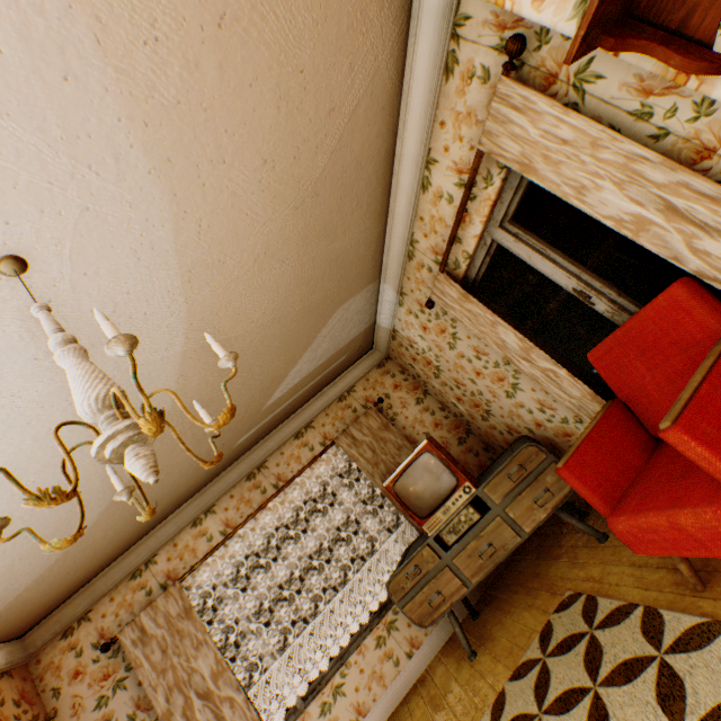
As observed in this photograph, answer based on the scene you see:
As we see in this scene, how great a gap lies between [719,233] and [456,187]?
62.2 inches

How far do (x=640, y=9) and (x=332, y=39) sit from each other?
4.40ft

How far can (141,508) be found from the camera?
1378mm

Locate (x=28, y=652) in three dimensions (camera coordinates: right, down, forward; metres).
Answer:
(-3.55, 3.12, 3.85)

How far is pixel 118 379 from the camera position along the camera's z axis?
239 cm

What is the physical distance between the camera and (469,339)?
3785 millimetres

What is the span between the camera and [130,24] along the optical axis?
130 centimetres

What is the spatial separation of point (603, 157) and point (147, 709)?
6.03 metres

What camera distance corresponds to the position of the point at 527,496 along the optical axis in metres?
3.23

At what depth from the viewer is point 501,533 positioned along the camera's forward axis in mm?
3270

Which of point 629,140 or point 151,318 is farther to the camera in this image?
point 151,318

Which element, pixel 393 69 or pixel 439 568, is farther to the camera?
pixel 439 568

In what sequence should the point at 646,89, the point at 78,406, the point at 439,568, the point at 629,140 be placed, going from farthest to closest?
the point at 439,568 > the point at 629,140 > the point at 646,89 > the point at 78,406

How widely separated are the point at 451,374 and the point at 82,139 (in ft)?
13.0

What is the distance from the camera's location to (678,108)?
5.20 feet

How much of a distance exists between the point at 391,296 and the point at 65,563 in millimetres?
4319

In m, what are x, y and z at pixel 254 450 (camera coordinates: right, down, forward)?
(-1.42, 1.20, 4.82)

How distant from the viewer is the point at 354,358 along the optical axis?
17.5 feet

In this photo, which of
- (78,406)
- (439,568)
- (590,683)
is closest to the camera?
(78,406)

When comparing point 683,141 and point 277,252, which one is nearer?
point 683,141

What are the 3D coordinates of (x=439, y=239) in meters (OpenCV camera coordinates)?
(0.70, -1.07, 3.19)

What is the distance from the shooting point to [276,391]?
166 inches

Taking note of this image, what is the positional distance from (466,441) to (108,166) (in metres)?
4.78
